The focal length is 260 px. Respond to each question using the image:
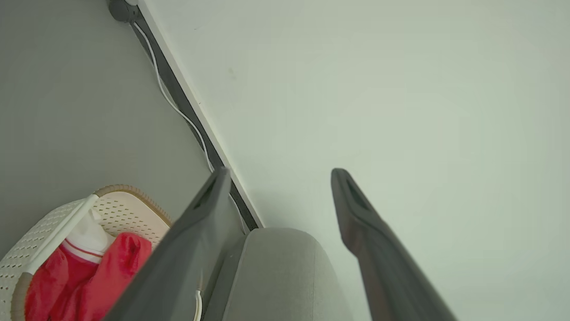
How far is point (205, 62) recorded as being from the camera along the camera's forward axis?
579 millimetres

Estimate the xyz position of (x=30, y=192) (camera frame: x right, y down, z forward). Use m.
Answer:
(-0.359, 0.045, 0.326)

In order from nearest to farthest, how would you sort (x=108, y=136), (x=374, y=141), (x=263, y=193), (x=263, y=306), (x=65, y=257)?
1. (x=65, y=257)
2. (x=108, y=136)
3. (x=263, y=306)
4. (x=374, y=141)
5. (x=263, y=193)

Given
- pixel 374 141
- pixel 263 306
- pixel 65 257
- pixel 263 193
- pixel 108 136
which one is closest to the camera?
pixel 65 257

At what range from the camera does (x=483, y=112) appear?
0.554 meters

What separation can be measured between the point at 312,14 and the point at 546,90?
48.8cm

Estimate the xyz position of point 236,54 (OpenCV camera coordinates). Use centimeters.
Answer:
(-10.8, -23.5, 55.9)

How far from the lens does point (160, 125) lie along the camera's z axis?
22.91 inches

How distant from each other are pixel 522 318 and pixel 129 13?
165.7 centimetres

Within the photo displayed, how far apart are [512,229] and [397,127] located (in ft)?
1.597

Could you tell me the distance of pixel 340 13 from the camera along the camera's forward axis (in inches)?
19.03

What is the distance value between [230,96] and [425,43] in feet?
1.402

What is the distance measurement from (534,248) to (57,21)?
4.192 ft

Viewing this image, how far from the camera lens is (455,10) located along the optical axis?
0.452 m

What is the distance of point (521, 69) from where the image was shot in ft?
1.611

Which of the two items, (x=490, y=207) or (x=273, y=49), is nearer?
(x=273, y=49)

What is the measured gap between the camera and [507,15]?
1.453ft

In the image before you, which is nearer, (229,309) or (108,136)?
(108,136)

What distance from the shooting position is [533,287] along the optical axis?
2.835 feet

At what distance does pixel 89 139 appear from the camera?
0.417 m

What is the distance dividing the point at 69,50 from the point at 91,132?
0.142m

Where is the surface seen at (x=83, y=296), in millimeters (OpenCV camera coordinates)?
(-265, 179, 308)

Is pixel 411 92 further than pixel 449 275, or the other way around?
pixel 449 275
